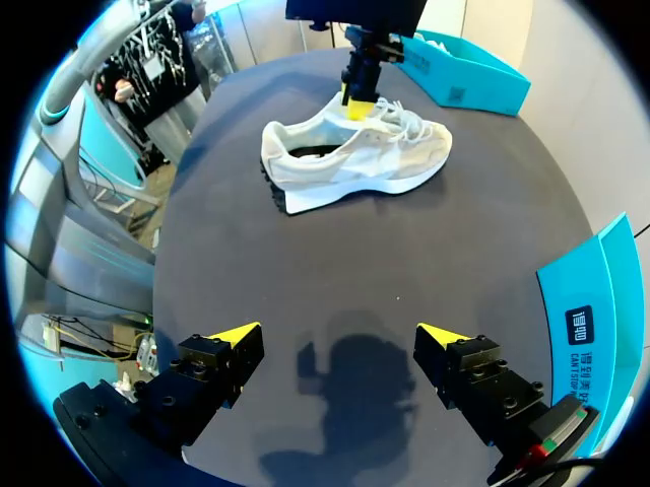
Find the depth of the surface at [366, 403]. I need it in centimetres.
20.3 centimetres from the camera.
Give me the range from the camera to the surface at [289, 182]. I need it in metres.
It's 0.246 metres away.
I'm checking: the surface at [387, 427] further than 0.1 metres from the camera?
yes
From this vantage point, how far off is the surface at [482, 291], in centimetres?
Roughly 23.5 centimetres from the viewpoint.
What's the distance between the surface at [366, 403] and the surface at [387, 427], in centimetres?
Approximately 4.7 centimetres.
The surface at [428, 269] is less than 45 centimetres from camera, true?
yes
